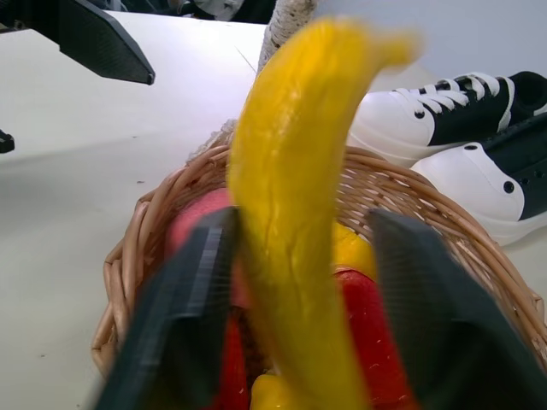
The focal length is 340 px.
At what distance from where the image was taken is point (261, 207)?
3.50 inches

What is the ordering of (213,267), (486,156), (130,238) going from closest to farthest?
(213,267) → (130,238) → (486,156)

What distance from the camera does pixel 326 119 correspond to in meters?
0.087

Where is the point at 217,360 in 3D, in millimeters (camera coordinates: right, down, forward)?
(-11, 33, 71)

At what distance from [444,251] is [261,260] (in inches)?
1.69

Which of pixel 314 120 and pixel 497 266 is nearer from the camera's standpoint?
pixel 314 120

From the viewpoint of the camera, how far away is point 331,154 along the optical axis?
0.291 feet

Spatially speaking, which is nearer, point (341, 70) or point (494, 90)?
point (341, 70)

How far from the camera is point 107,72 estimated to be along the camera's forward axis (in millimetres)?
153

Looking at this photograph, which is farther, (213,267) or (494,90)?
(494,90)

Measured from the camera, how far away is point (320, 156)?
88 mm

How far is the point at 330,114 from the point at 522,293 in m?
0.147

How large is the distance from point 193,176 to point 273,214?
8.8 cm

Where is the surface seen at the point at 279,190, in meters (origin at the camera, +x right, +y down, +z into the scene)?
(0.003, -0.004, 0.087)

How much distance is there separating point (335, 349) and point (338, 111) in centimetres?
6.6

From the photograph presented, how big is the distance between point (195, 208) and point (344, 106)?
3.48 inches

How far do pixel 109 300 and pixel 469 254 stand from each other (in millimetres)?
183

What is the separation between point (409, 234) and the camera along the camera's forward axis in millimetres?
78

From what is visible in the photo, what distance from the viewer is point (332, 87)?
0.088 metres

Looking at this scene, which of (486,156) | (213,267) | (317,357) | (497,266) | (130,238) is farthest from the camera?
(486,156)

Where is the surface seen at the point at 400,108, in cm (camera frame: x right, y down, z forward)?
(12.1, -9.0, 31.3)

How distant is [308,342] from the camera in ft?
0.305

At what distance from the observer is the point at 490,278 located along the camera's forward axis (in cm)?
17.9
